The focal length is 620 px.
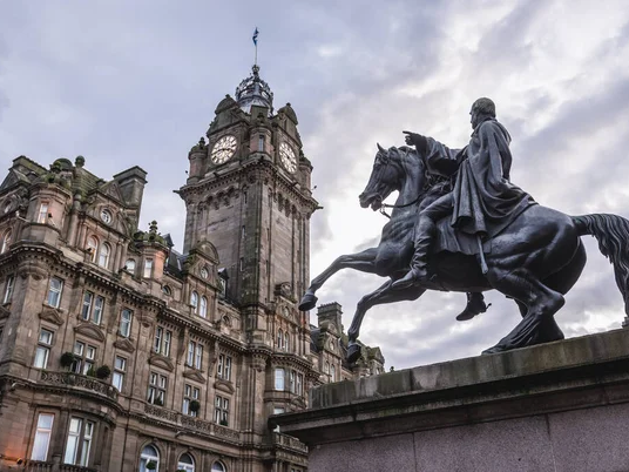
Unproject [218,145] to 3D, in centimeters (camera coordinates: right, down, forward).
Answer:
(-1014, -965, 6537)

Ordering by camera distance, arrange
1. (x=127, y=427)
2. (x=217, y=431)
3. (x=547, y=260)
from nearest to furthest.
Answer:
(x=547, y=260), (x=127, y=427), (x=217, y=431)

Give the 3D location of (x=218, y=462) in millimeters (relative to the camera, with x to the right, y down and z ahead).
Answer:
(-7056, 16667, 45479)

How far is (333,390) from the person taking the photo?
25.8 feet

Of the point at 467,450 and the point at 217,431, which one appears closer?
the point at 467,450

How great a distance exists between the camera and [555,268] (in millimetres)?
8029

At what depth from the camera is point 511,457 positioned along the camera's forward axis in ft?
21.2

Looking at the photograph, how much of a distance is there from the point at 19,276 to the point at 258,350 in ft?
71.6

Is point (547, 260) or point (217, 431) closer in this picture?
point (547, 260)

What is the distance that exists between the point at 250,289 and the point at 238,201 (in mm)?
10020

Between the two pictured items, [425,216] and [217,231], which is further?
[217,231]

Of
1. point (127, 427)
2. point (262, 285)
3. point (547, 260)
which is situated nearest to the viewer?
point (547, 260)

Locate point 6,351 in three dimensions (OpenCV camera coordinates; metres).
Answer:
(-16.35, 6.14, 32.78)

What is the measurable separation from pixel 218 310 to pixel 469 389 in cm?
4507

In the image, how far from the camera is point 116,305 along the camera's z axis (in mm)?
39605

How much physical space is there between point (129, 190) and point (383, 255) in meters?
42.9

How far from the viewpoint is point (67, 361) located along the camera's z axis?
34.4 meters

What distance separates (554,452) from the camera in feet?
20.5

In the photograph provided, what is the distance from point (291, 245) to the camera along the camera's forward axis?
61.9m

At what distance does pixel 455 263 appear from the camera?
872 cm

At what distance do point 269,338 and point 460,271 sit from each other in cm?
4604

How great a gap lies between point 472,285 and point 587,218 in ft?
5.97

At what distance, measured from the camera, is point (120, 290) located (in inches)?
1570
